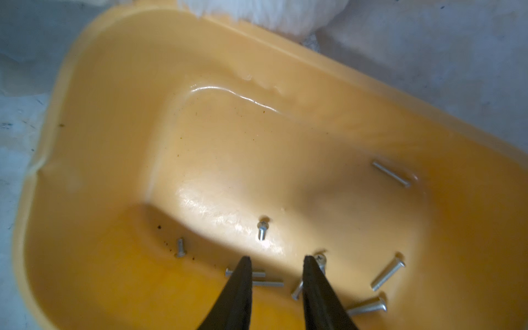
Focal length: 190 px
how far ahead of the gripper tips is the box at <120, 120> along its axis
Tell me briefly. The box at <120, 120>: 0.043 meters.
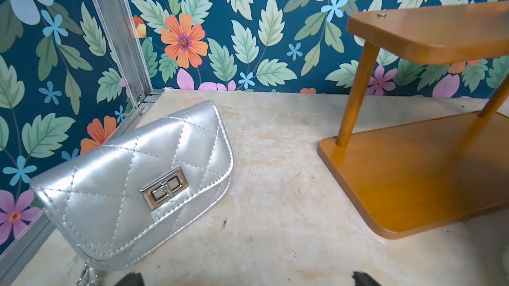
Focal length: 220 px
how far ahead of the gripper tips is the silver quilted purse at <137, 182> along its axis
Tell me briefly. The silver quilted purse at <137, 182>: 0.075 meters.
